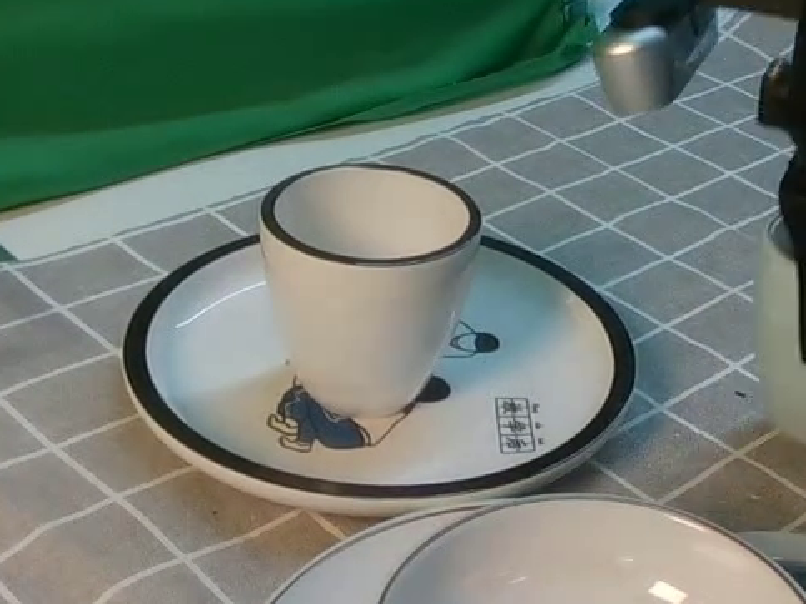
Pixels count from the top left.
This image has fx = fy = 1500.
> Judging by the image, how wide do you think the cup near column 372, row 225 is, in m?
0.068 metres
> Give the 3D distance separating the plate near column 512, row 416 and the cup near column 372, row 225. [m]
0.090 metres
